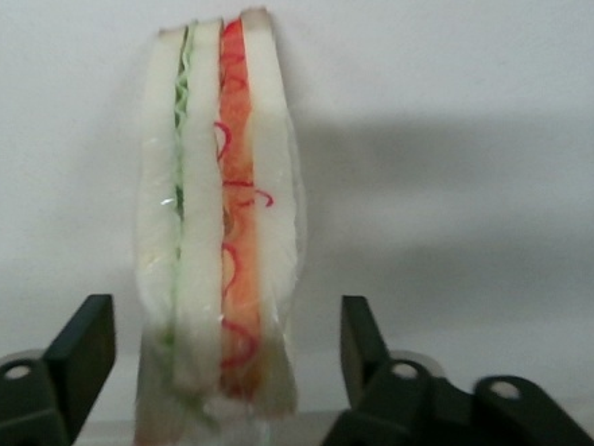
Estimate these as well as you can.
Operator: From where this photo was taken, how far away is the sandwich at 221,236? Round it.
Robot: 6 inches
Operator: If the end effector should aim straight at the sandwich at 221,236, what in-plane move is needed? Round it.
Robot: left by 0 inches; up by 1 inch
